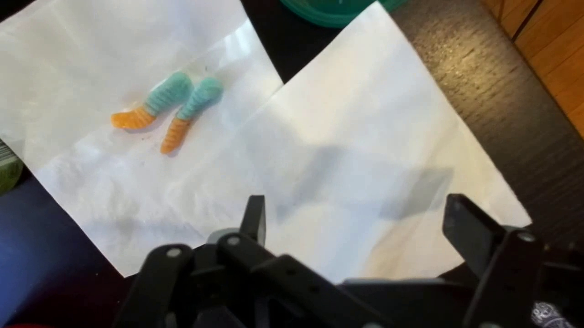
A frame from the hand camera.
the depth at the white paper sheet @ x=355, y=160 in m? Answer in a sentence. The camera's distance to the white paper sheet @ x=355, y=160 comes out to 0.204 meters.
